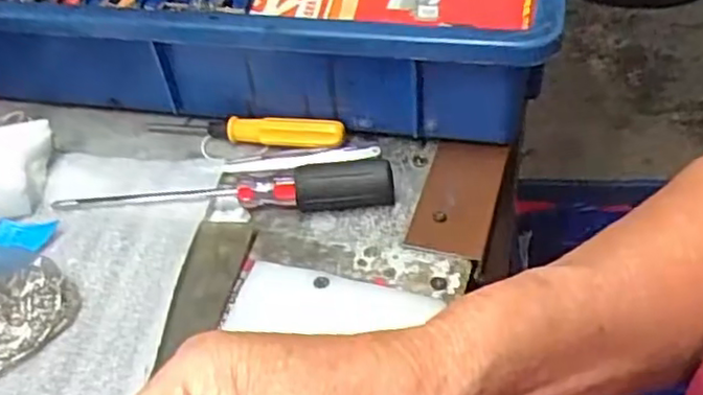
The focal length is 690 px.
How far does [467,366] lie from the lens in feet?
0.65

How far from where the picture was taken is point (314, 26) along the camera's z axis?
34.3 cm

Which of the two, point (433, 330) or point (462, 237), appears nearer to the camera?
point (433, 330)

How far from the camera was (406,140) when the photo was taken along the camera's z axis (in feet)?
1.29

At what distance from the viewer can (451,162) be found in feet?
1.23

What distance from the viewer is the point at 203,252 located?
33.8 cm

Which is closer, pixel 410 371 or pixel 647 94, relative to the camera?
pixel 410 371

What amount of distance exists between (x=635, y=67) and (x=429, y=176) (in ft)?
4.67

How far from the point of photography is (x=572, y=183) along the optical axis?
121.3cm

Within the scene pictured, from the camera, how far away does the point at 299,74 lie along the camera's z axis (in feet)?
1.22

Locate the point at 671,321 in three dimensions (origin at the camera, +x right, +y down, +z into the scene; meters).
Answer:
(0.109, 0.042, 0.235)

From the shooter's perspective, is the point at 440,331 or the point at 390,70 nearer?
the point at 440,331

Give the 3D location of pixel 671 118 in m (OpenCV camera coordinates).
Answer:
(0.680, -0.168, 1.464)

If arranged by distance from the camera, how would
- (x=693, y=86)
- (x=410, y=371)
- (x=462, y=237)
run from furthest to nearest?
1. (x=693, y=86)
2. (x=462, y=237)
3. (x=410, y=371)

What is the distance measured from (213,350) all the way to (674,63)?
1.68 metres

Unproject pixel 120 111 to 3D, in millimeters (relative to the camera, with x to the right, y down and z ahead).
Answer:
(-145, -54, 434)

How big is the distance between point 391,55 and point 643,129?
1268mm

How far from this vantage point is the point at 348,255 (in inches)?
13.15

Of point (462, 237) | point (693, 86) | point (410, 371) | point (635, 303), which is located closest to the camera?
point (410, 371)

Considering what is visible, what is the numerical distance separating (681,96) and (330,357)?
1546 mm

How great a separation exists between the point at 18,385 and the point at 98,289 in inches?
2.10

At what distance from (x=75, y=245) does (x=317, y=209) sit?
0.400 ft

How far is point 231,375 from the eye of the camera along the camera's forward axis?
0.18 m
